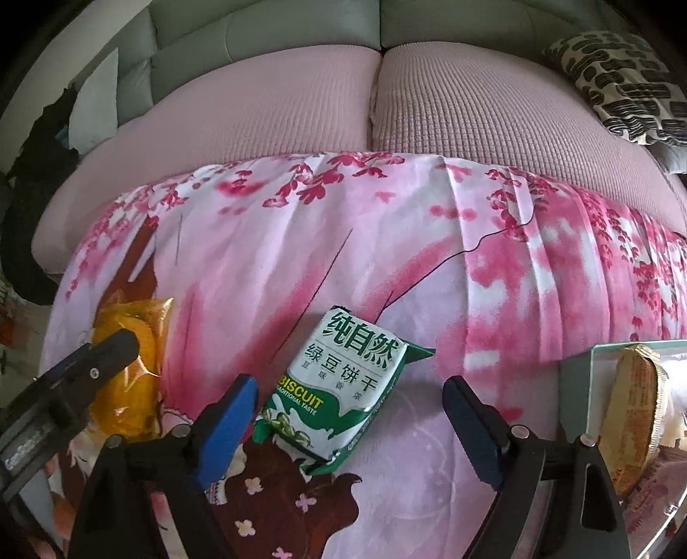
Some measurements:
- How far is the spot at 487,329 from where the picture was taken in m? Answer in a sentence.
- In this image, the depth of the spot at 487,329 is roughly 0.124 m.
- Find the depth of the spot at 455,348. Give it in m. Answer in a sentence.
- Relative to the camera, the spot at 455,348 sits at a depth of 0.123 m.
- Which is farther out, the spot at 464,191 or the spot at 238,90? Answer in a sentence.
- Ranking the spot at 464,191 and the spot at 238,90 by depth, the farther comes out as the spot at 238,90.
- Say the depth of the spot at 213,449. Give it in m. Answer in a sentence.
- The spot at 213,449 lies at roughly 0.068 m from the camera.
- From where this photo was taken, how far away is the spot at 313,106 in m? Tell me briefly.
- The depth of the spot at 313,106 is 0.263 m.
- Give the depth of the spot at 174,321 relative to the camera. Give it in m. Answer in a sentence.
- From where the picture was taken, the spot at 174,321 is about 0.144 m away.
